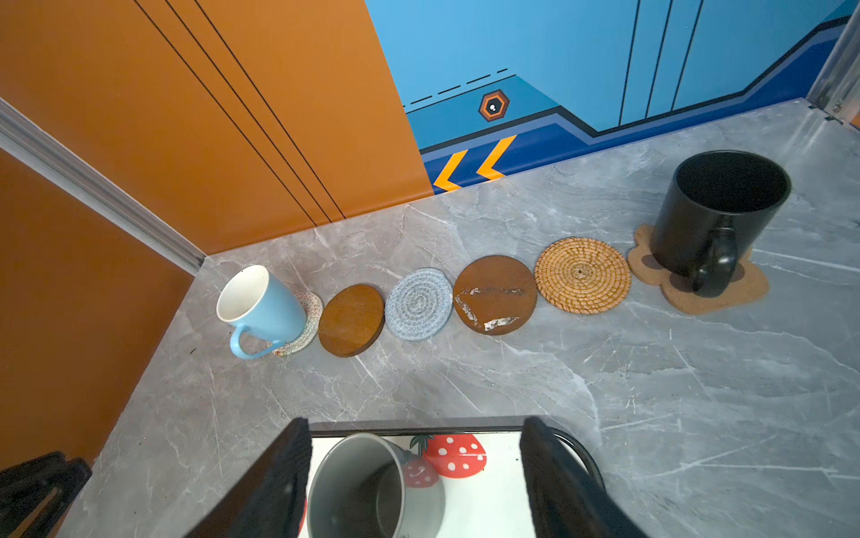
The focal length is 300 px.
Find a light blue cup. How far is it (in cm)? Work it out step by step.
Location: (258, 305)
Edges: (240, 271), (276, 348)
Size in pixels = √((276 − 240)² + (348 − 271)²) = 85 px
Physical size ≈ 11.9 cm
Depth = focal length × physical size ÷ size in pixels = 300 × 11.9 ÷ 85 = 42.0 cm
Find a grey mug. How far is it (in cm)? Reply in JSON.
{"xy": [377, 492], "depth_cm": 31.2}
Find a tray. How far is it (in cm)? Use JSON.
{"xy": [482, 475], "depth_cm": 29.9}
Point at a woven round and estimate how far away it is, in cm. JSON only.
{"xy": [580, 270], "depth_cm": 38.2}
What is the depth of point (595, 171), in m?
0.472
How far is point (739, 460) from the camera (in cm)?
25.0
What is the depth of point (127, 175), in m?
0.581
